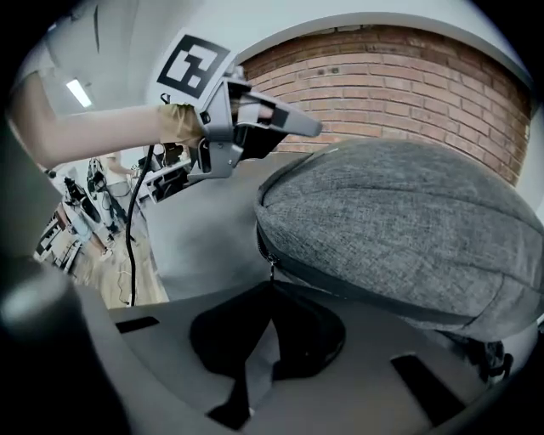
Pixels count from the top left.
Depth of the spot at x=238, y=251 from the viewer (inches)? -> 7.2 inches
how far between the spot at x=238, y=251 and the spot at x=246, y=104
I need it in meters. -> 0.181 meters
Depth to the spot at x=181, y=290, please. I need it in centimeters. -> 13.3 centimeters
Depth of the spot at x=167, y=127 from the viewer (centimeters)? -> 10.1 centimeters
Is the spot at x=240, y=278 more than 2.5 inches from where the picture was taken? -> yes
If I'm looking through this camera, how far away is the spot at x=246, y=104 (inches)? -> 4.0 inches
